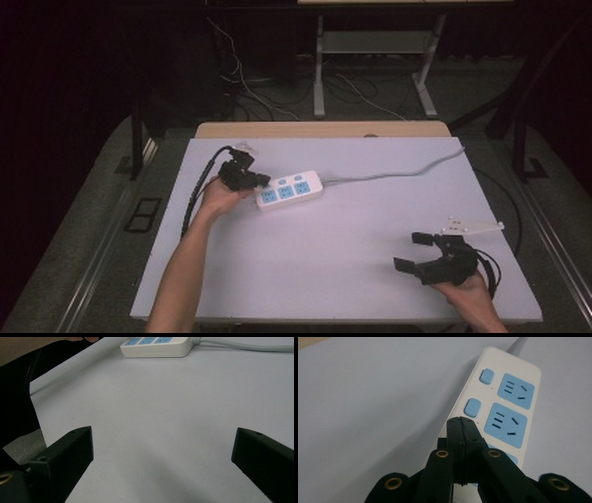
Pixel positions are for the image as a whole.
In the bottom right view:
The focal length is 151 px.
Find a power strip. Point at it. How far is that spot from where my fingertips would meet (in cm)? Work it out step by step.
Where the fingertips would meet: pixel (457, 430), depth ≈ 11.4 cm
Power strip: pixel (478, 391), depth ≈ 14.3 cm
Ahead = object depth - fingertip depth = 14.3 - 11.4 = 2.9 cm
Right of the fingertips ≈ 2.2 cm
Down from the fingertips ≈ -3.4 cm
Distance = √(ahead² + right² + down²) = √(2.9² + 2.2² + (-3.4)²) = 5.0 cm
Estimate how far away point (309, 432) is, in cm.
13.5
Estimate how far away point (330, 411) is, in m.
0.146
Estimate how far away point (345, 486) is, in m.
0.121
